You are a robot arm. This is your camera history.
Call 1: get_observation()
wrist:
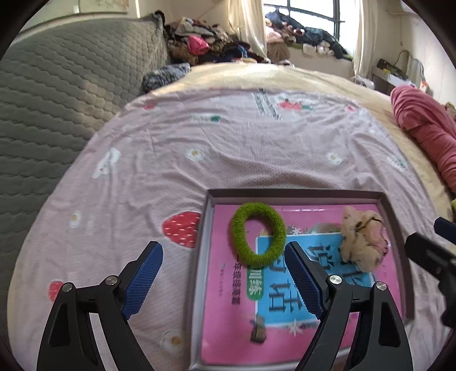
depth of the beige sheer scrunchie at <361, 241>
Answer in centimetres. About 15.7 centimetres.
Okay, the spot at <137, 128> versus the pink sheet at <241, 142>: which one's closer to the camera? The pink sheet at <241, 142>, I think.
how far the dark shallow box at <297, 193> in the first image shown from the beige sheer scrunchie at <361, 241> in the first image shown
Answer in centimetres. The distance is about 11.5 centimetres.
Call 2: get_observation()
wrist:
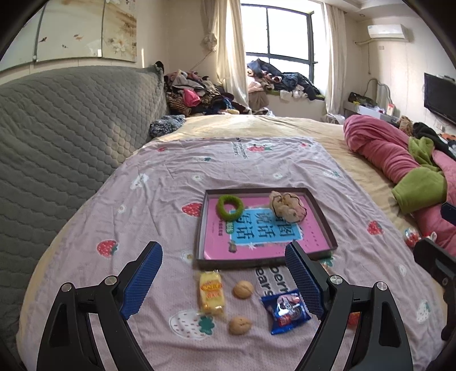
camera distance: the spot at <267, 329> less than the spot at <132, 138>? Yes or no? yes
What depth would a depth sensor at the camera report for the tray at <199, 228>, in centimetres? Depth: 39.6 centimetres.
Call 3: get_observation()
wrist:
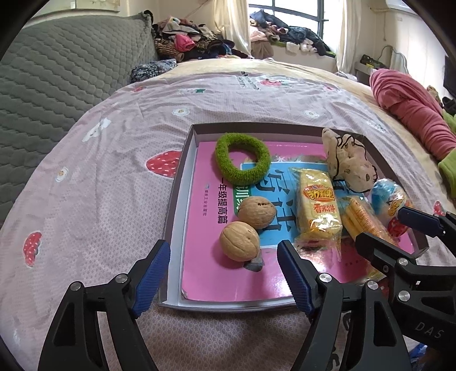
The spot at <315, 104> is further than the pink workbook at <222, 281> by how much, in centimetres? About 22.1 centimetres.
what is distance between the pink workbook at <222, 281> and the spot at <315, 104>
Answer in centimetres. Around 43.9 centimetres, point to point.
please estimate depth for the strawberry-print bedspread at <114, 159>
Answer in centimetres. I'd say 24.2 centimetres.
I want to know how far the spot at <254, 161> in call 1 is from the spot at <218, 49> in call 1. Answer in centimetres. It's about 147.1 centimetres.
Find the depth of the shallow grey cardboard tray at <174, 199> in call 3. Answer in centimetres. Around 16.4 centimetres.
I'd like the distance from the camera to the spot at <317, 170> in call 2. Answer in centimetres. Close to 62.0 centimetres.
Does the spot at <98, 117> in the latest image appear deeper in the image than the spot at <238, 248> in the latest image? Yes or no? yes
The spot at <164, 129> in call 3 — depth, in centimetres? 28.7 centimetres, roughly.
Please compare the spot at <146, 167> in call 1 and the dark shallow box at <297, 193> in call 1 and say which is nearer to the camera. Looks like the dark shallow box at <297, 193> in call 1.
